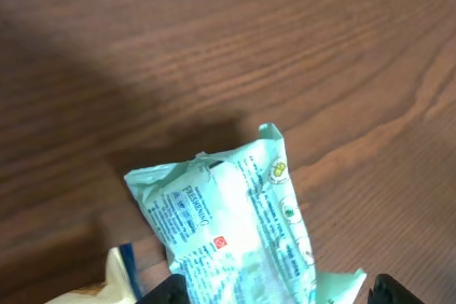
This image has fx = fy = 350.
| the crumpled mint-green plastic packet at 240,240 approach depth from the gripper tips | 5.4 cm |
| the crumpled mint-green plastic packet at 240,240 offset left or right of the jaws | 1.5 cm left |
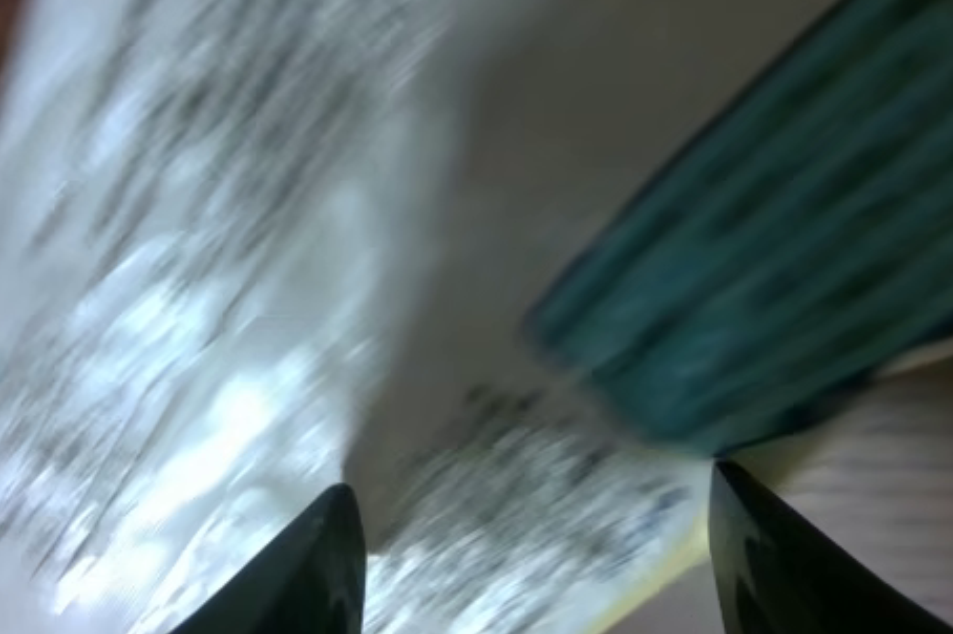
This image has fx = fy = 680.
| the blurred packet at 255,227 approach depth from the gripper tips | 5.5 cm |
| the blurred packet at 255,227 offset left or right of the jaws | 5.3 cm left |
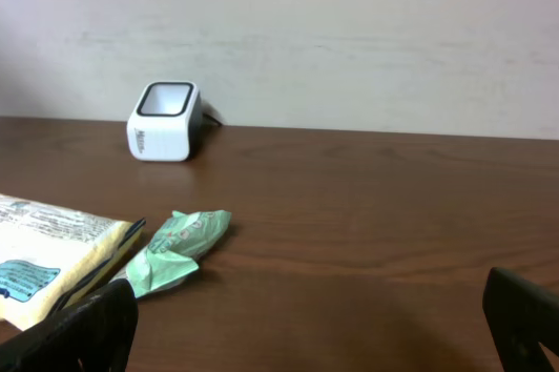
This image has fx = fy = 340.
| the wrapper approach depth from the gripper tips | 17.0 cm |
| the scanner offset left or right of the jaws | 19.2 cm left |
